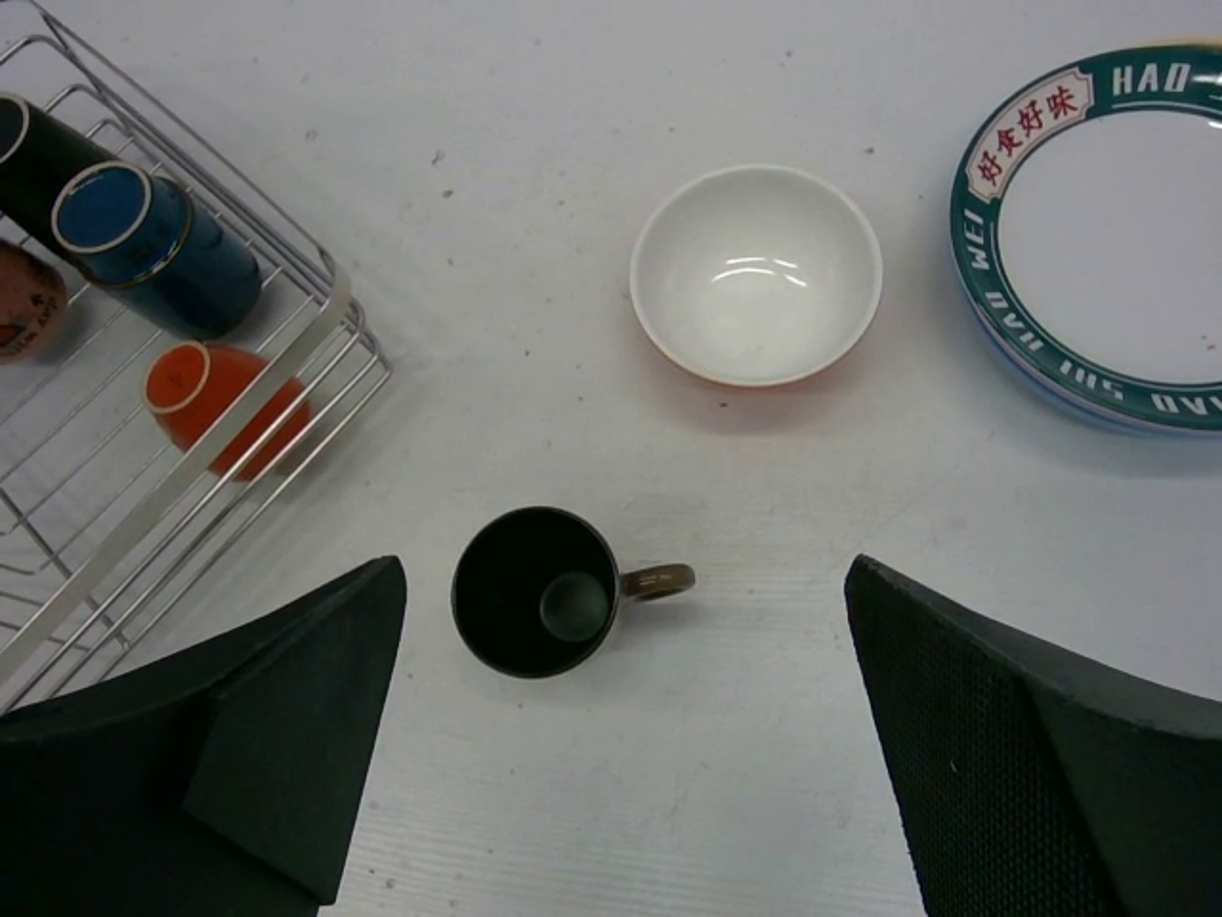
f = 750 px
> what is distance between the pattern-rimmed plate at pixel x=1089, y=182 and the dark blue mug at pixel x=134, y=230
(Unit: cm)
about 45.8 cm
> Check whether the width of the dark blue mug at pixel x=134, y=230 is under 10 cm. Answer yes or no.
yes
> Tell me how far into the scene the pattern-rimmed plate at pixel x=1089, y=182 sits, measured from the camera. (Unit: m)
about 0.370 m
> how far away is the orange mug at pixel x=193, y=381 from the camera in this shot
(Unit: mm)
about 341 mm
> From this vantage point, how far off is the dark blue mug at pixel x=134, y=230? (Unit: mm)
about 340 mm
